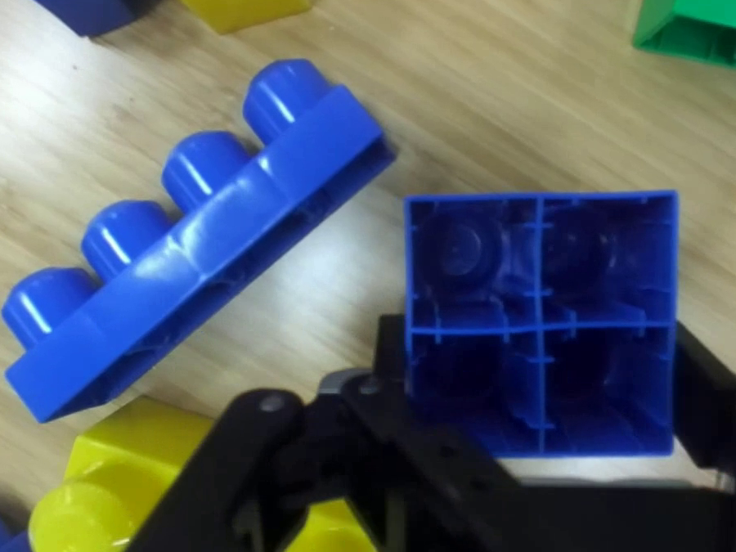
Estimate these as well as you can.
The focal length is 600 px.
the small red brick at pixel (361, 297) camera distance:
not in view
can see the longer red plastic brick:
no
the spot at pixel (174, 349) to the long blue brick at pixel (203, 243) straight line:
5 centimetres
